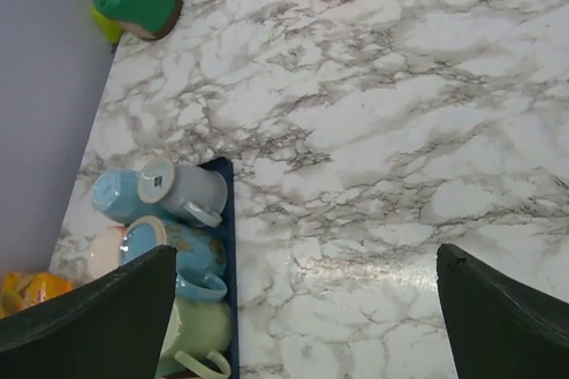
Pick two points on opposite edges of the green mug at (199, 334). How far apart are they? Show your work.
Real size ~ 7.9 cm
Endpoints: (194, 372), (205, 303)
Size in pixels = sqrt((205 - 194)**2 + (372 - 303)**2) = 70 px
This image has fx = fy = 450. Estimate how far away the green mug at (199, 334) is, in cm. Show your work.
Depth = focal length * real size / size in pixels = 450 * 7.9 / 70 = 50.8 cm
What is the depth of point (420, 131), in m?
0.537
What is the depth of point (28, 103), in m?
0.809
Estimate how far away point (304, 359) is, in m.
0.525
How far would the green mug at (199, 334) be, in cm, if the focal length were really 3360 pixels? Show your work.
Depth = focal length * real size / size in pixels = 3360 * 7.9 / 70 = 379.2 cm
